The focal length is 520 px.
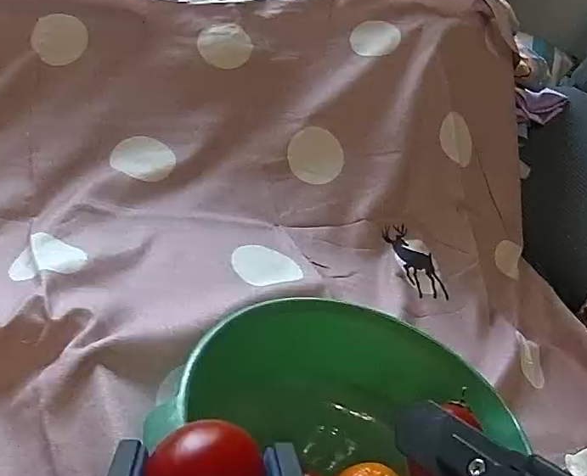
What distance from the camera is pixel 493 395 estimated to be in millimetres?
303

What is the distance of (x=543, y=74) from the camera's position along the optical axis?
804 mm

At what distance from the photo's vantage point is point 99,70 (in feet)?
1.786

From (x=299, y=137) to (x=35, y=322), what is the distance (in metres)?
0.403

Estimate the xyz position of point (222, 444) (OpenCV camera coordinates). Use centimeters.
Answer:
(-1.5, 4.5, 10.8)

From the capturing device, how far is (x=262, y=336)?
0.987 feet

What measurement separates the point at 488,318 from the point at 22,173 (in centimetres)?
53.4

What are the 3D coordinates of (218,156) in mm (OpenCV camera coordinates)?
(-82, -93, 579)

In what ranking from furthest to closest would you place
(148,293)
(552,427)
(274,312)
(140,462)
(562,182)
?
1. (562,182)
2. (552,427)
3. (148,293)
4. (274,312)
5. (140,462)

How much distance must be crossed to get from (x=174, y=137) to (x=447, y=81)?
35.4 cm

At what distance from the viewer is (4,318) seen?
10.95 inches

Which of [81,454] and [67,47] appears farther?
[67,47]

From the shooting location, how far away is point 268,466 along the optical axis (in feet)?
0.356

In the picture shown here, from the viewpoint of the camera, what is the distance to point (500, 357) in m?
0.498

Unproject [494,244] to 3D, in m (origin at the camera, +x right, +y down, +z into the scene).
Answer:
(0.274, 0.001, 0.673)

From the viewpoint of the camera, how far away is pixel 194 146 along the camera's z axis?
1.867ft

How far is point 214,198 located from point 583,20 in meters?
1.077

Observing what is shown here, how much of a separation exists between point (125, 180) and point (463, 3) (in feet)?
1.725

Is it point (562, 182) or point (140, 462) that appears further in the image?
point (562, 182)

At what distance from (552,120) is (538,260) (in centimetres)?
28.2

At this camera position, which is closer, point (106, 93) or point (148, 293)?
point (148, 293)

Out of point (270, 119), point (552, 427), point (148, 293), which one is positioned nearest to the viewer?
point (148, 293)

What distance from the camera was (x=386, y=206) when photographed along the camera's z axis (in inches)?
24.06
